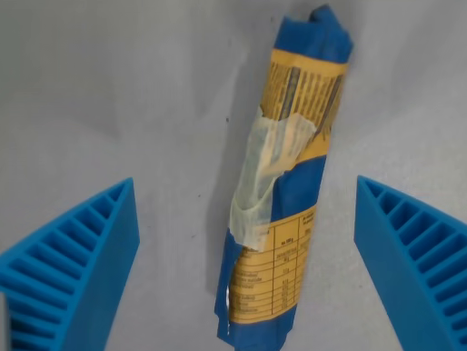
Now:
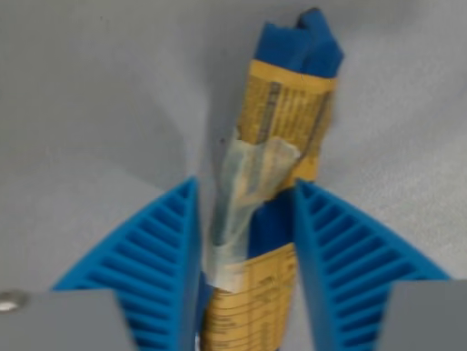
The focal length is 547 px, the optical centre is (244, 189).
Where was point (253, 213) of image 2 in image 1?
[275, 181]
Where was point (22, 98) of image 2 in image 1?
[74, 86]
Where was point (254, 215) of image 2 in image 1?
[276, 182]
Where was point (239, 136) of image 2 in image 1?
[262, 114]
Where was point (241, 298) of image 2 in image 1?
[266, 257]
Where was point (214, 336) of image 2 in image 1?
[242, 290]
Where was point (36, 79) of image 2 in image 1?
[87, 69]
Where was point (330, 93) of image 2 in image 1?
[342, 76]
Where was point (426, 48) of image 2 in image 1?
[423, 38]
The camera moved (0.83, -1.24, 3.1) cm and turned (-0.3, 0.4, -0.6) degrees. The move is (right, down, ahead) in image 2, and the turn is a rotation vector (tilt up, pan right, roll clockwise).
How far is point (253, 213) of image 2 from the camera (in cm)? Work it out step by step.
Same point in image 1: (275, 181)
Lens distortion: small
With the camera's turn undone = (275, 181) rotated by (0.3, -0.4, 0.6) degrees = (271, 178)
Parallax in y = 178 - 213 = -35 px
Pixels from centre = 178 - 189 = -11 px
Depth = (focal length * move down - pixels from centre * move ahead) / parallax = (547 * (-1.24) - (-11) * 3.1) / (-35) = (-678.28 - (-34.1)) / (-35) = -644.18 / (-35) = 18.4 cm
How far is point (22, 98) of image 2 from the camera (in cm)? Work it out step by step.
Same point in image 1: (74, 86)
Lens distortion: small
With the camera's turn undone = (74, 86) rotated by (0.3, -0.4, 0.6) degrees = (71, 81)
Parallax in x = 71 - 22 = 49 px
Pixels from centre = 71 - 244 = -173 px
Depth = (focal length * move right - pixels from centre * move ahead) / parallax = (547 * 0.83 - (-173) * 3.1) / 49 = (454.01 - (-536.3)) / 49 = 990.31 / 49 = 20.2 cm
